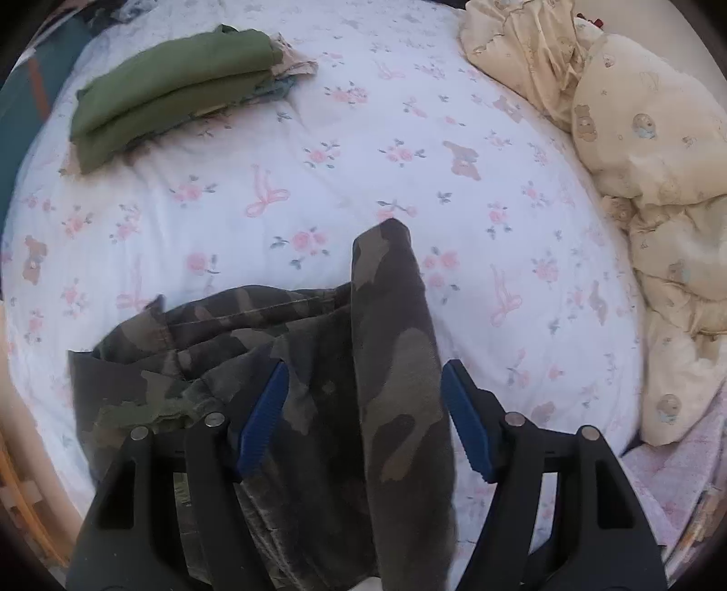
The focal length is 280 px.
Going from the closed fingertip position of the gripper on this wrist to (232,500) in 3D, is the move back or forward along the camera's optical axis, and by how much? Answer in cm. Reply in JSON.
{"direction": "back", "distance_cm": 8.5}

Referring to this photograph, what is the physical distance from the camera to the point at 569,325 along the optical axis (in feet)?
0.941

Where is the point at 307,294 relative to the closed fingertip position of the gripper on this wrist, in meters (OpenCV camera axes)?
(-0.048, -0.032, 0.102)

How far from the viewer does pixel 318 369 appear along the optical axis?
201 millimetres

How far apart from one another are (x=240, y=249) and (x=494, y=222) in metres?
0.278

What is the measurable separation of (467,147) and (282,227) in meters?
0.260

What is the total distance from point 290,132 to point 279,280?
17.4cm

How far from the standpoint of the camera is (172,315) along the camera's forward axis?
7.59 inches

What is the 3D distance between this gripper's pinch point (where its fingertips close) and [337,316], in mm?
93

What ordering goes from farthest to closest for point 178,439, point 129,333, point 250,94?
point 250,94
point 129,333
point 178,439

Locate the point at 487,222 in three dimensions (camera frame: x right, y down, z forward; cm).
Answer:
(14.2, -8.0, 29.5)

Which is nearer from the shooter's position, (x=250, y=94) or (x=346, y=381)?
(x=346, y=381)

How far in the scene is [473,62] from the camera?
38.6 cm

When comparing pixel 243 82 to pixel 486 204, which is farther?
pixel 486 204

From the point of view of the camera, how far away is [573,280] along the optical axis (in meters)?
0.305

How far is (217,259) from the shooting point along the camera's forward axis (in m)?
0.234

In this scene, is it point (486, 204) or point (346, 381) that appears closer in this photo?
point (346, 381)

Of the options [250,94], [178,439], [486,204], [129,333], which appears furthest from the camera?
[486,204]

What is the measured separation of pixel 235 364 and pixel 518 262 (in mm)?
304

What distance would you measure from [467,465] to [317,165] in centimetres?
34.9

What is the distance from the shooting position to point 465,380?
92 millimetres

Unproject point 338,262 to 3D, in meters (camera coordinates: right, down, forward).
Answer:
(-0.024, -0.026, 0.256)

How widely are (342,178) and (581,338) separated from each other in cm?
36.0

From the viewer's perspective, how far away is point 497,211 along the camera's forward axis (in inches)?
11.92

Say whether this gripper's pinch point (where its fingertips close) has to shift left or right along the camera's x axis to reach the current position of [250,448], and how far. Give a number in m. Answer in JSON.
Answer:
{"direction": "left", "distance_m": 0.032}

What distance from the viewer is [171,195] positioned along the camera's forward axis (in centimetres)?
23.3

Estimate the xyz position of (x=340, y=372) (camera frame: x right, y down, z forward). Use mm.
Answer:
(-19, 61, 205)
